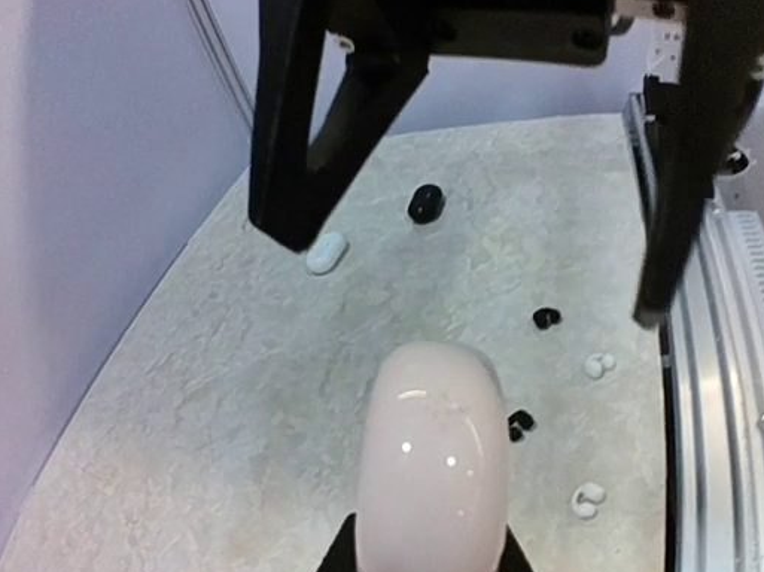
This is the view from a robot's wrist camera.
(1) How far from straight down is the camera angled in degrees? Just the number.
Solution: 50
